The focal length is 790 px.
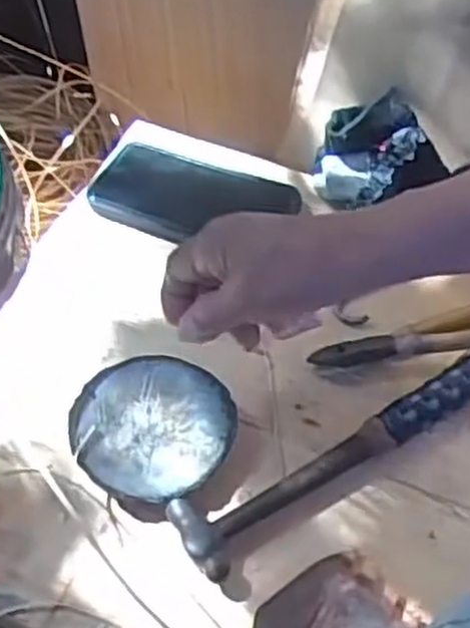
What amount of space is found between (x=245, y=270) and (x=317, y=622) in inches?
7.53

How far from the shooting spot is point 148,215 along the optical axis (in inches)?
23.28

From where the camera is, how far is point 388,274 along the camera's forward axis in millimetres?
398

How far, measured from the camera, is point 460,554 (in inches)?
18.01

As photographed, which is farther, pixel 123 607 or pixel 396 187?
pixel 396 187

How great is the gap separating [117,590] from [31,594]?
49 mm

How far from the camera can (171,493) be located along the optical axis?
0.469 metres

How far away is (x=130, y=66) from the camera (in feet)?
2.779

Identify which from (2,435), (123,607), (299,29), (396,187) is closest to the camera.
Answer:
(123,607)

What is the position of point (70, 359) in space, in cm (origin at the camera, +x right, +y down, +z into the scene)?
(-11.1, 3.1, 53.7)

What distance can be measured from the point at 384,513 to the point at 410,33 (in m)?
0.347

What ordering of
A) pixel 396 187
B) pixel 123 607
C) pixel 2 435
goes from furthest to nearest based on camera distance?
1. pixel 396 187
2. pixel 2 435
3. pixel 123 607

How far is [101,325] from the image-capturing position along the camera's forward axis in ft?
1.812

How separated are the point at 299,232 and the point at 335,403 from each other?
0.500 feet

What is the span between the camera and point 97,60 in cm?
84.2

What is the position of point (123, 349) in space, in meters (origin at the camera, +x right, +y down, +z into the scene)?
(-0.076, 0.024, 0.539)

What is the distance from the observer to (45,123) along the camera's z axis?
0.954 m

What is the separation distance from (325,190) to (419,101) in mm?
97

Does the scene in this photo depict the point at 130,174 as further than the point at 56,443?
Yes

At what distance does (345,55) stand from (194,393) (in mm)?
290

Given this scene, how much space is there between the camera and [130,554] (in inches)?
18.20

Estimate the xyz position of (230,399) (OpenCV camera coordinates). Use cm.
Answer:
(-0.2, 5.3, 49.1)

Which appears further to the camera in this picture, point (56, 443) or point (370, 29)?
point (370, 29)
